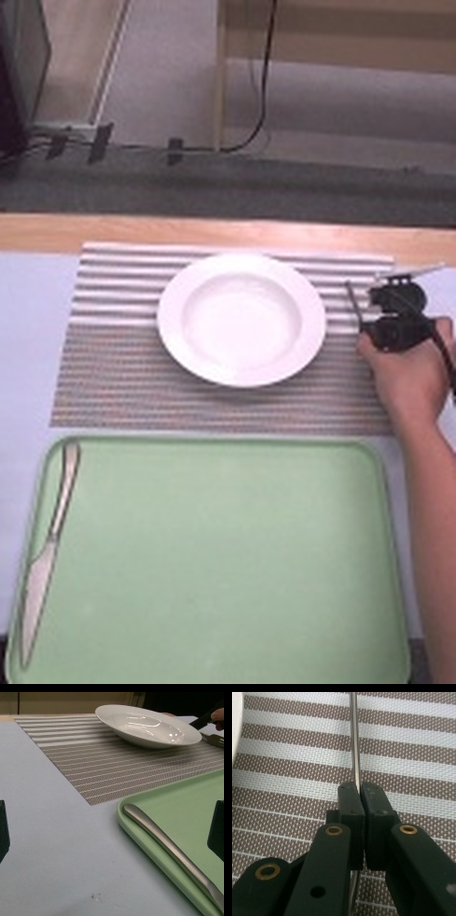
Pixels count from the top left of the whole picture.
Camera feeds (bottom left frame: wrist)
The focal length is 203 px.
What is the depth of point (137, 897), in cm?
15.2
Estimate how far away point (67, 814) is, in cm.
21.3
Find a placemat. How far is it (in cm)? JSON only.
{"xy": [112, 766], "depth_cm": 31.2}
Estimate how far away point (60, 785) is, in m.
0.250
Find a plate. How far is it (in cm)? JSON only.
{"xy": [148, 725], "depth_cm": 46.7}
